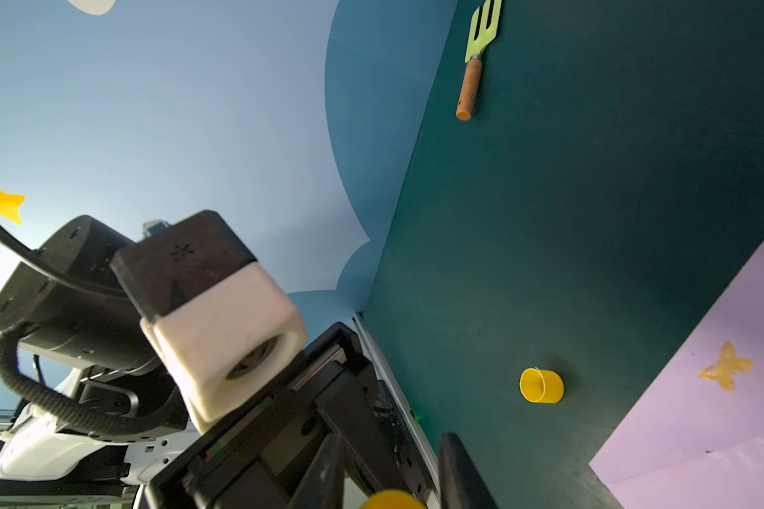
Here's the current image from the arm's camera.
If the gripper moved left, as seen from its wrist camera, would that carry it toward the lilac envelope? no
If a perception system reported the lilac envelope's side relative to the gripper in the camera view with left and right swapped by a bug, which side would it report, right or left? left
